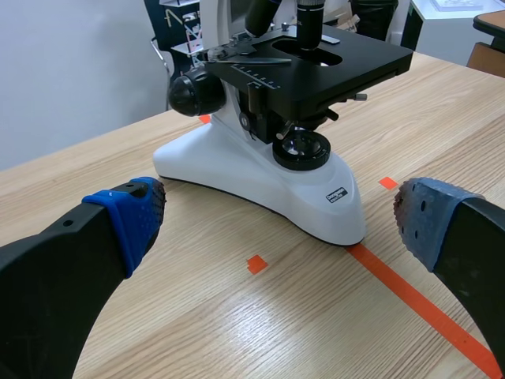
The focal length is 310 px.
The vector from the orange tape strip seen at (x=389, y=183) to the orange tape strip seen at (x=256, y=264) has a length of 0.21 m.
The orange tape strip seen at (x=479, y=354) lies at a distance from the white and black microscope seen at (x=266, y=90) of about 0.28 m.
